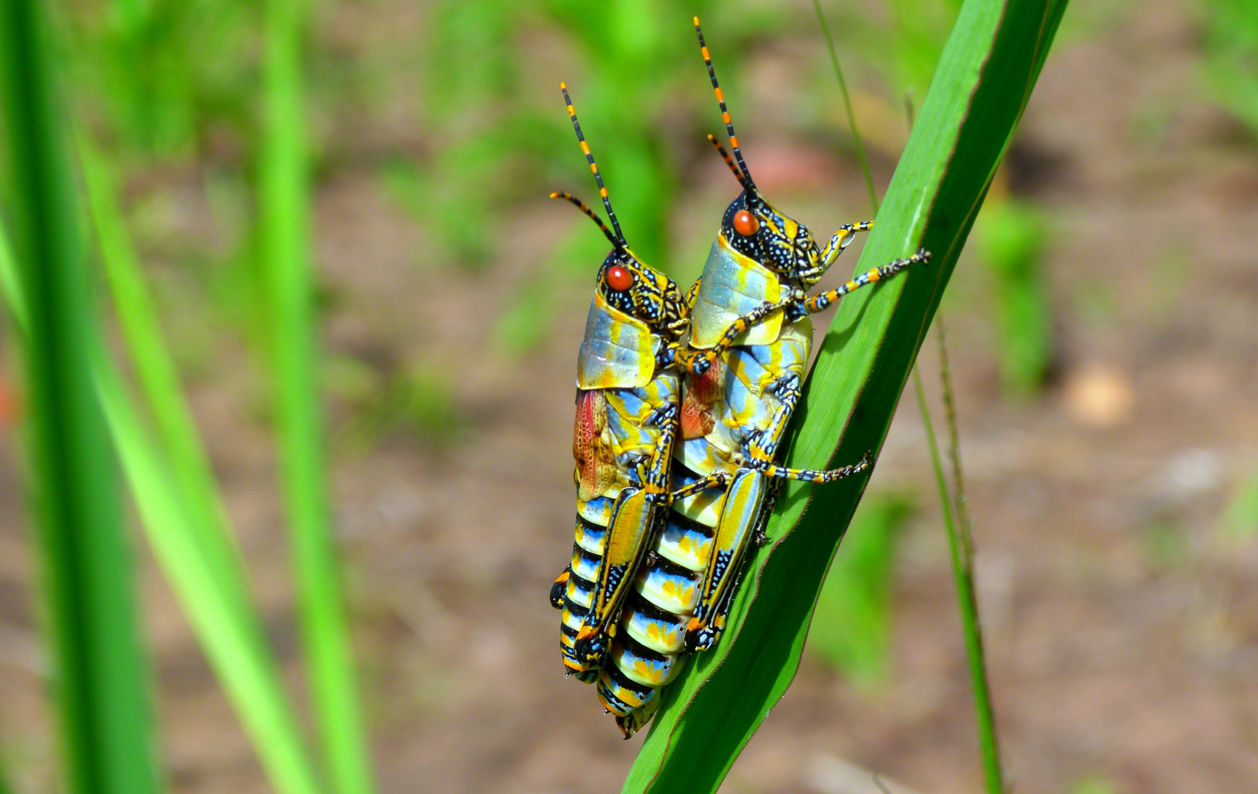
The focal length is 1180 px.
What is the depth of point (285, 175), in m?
0.112
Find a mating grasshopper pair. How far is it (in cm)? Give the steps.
Pixel: (687, 436)
Edge pixels: (617, 723), (697, 23)
Size in the image = √((697 - 617)² + (723 - 23)²) = 705 px
Physical size ≈ 5.3 cm
Distance from the camera = focal length × physical size / size in the image = 1180 × 5.3 / 705 = 8.9 cm
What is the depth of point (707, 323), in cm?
9.0
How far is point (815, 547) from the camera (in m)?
0.064
